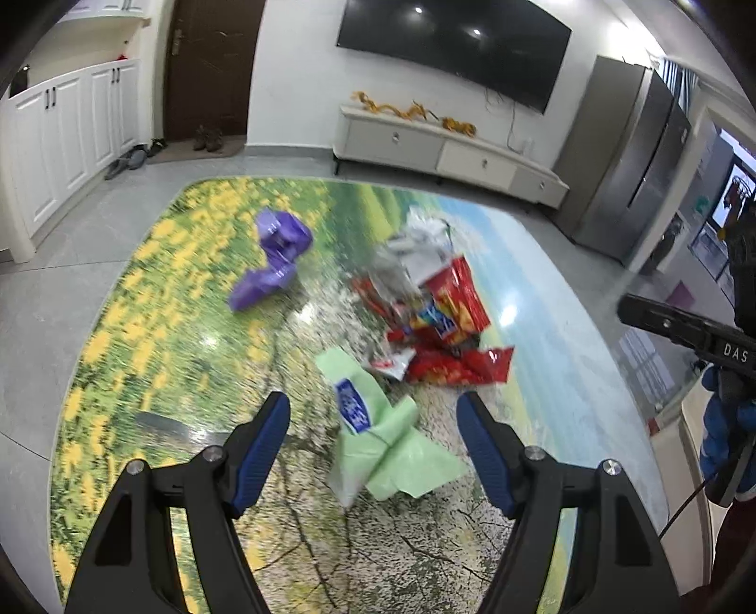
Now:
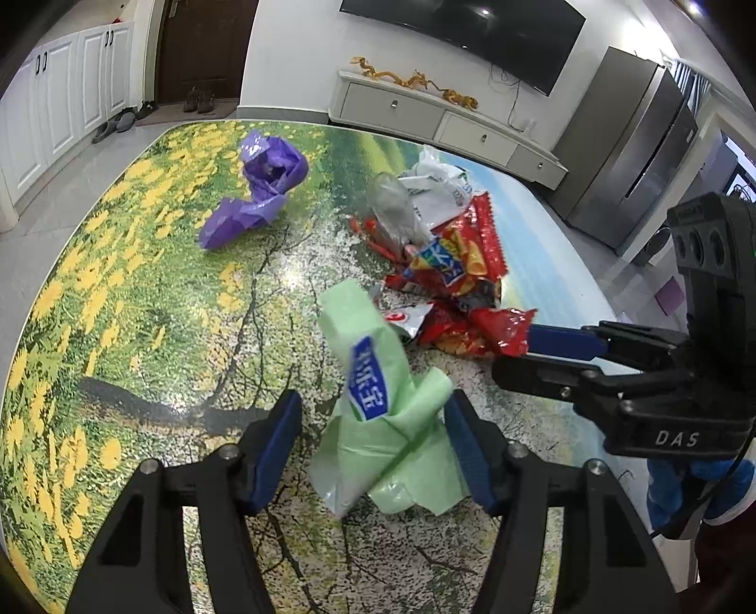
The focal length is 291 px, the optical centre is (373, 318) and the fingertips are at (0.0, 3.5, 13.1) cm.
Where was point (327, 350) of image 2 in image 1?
[332, 390]
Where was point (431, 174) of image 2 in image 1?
[417, 236]
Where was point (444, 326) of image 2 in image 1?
[427, 365]
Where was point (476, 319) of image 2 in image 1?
[467, 360]
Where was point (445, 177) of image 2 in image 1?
[429, 238]
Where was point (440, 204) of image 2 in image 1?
[426, 261]
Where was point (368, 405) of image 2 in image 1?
[357, 424]
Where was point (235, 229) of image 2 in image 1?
[257, 295]
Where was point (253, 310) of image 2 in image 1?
[275, 360]
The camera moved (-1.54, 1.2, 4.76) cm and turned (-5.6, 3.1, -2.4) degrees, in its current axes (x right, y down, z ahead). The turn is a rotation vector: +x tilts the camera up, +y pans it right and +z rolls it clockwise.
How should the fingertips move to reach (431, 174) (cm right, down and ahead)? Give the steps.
Match in image 1: (417, 236)
Lens distortion: too large to triangulate
Depth by eye ≈ 20.7 cm
Right of the camera ≈ 4.5 cm
Down from the camera ≈ -11.3 cm
From the fingertips = (right, down, depth) - fingertips = (4.5, -11.3, 20.7) - (0.0, 3.5, 13.1) = (4.5, -14.8, 7.6) cm
Between the fingers? no
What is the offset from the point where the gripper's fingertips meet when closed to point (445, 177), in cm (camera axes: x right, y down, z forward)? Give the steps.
Match in image 1: (429, 238)
Lens distortion: too large to triangulate
Depth by eye ≈ 20.7 cm
Right of the camera ≈ 5.7 cm
Down from the camera ≈ -11.2 cm
From the fingertips = (right, down, depth) - fingertips = (5.7, -11.2, 20.7) - (0.0, 3.5, 13.1) = (5.7, -14.7, 7.6) cm
Between the fingers? no
